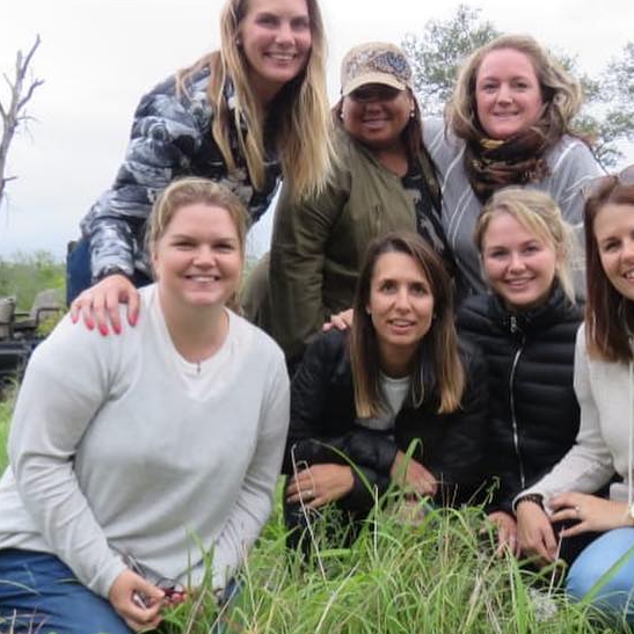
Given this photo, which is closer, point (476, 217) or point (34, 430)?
point (34, 430)

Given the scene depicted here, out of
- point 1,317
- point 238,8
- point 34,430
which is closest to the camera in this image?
point 34,430

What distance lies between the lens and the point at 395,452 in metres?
3.30

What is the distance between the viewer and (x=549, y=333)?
3315 millimetres

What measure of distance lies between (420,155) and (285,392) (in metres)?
1.07

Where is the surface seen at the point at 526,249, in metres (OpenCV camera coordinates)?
(0.58, -0.19, 3.22)

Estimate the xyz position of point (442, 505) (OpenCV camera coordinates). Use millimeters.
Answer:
(356, 538, 3270)

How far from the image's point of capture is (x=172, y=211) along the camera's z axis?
119 inches

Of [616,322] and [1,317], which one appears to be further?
[1,317]

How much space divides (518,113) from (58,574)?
1938 mm

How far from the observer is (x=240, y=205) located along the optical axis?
10.2 ft

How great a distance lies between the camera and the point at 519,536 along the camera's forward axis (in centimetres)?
306

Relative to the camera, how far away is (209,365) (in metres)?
3.05

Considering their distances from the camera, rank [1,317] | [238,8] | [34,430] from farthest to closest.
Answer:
[1,317]
[238,8]
[34,430]

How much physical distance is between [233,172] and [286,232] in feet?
0.93

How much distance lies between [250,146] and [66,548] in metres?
1.31

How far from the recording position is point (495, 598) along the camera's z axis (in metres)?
2.75

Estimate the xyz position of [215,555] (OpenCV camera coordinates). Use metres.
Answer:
(-0.26, 0.62, 3.00)

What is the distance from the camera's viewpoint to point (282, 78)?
11.4 ft

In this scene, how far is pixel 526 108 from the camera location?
3.63 metres

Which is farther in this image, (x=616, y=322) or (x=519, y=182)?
(x=519, y=182)

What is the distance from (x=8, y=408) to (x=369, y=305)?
8139 mm

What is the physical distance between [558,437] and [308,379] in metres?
0.74
